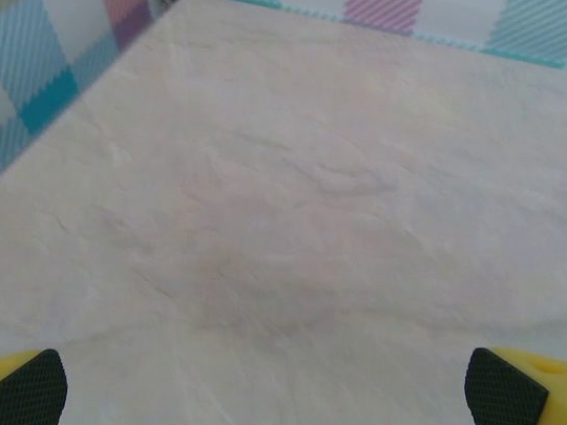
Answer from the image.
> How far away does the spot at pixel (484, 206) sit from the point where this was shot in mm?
351
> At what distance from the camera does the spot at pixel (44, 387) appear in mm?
82
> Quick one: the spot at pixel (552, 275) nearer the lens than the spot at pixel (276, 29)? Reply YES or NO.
YES
